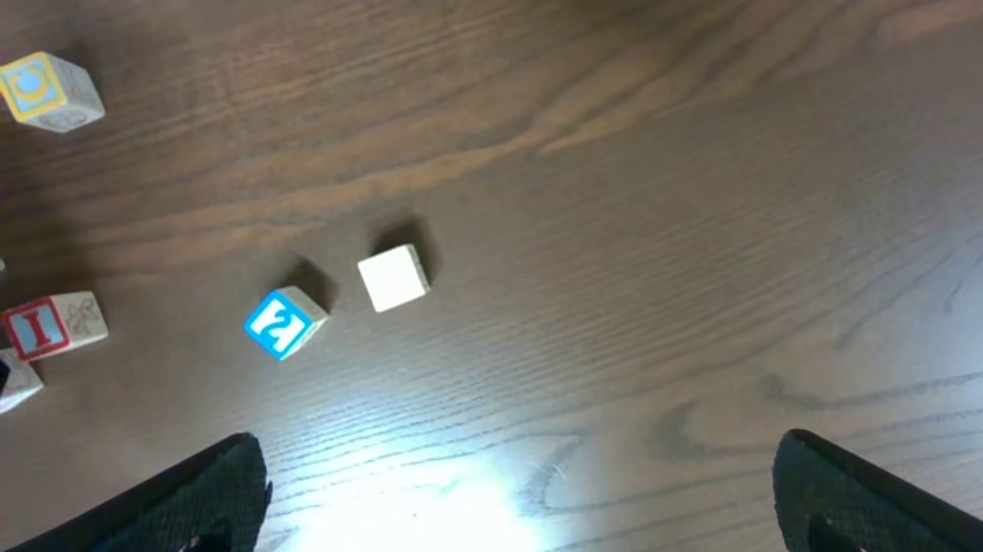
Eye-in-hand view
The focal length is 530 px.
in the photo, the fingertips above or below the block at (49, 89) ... below
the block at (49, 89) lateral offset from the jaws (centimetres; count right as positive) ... -25.1
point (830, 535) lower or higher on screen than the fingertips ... lower
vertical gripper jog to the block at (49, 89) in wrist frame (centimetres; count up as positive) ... +4.8
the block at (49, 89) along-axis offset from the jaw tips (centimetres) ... 22.3
